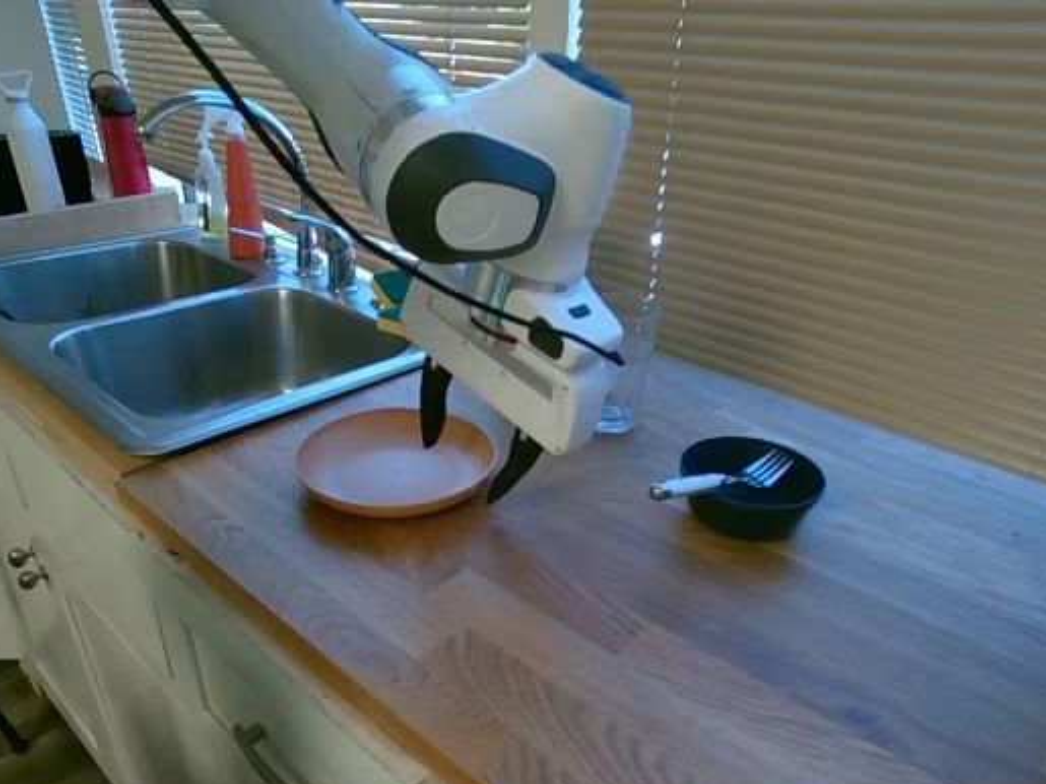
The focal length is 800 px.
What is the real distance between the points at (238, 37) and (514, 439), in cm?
33.6
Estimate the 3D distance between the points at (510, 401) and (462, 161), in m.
0.210
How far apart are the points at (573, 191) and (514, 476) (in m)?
0.243
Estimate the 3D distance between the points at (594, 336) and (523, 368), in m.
0.068
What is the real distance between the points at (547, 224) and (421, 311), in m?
0.176
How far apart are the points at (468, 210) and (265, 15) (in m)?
0.163
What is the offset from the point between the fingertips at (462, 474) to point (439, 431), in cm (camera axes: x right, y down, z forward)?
-2.1, -3.9, 0.6
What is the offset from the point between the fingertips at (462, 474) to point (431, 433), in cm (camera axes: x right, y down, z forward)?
-2.8, -3.7, -0.2
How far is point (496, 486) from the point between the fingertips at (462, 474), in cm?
5.4
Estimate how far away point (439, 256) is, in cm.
50.2
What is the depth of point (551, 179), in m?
0.494
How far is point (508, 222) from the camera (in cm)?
49.5
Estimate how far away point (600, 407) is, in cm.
60.2
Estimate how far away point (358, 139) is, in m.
0.505
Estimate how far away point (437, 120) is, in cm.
46.4
